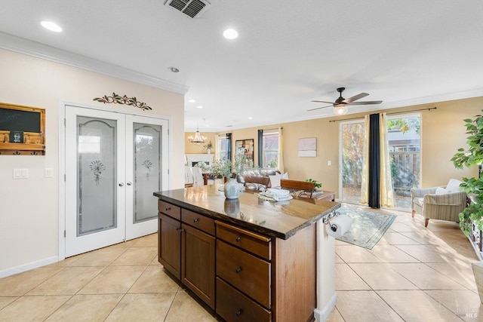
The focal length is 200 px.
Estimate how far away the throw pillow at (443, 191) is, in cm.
388.5
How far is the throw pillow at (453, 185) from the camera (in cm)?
379.5
